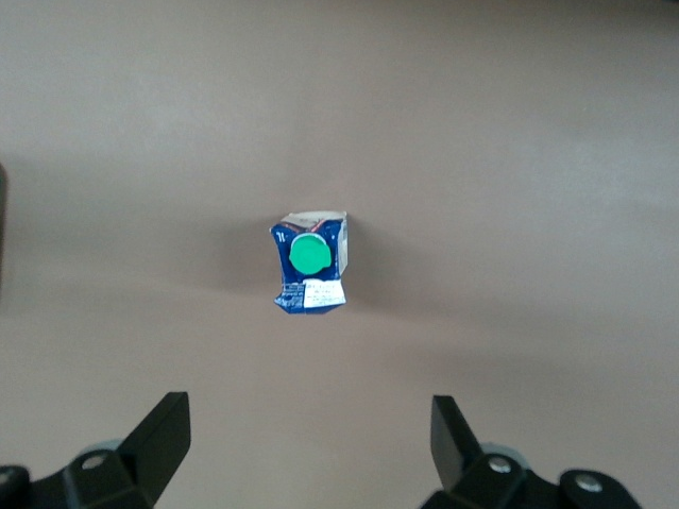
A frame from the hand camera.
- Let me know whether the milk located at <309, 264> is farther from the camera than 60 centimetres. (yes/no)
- no
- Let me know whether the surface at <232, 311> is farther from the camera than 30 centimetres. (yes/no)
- yes
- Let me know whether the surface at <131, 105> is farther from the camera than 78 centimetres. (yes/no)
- no
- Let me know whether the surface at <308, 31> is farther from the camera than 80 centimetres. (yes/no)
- no
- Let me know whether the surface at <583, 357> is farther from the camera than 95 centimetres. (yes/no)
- no
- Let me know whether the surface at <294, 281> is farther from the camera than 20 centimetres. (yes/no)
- yes
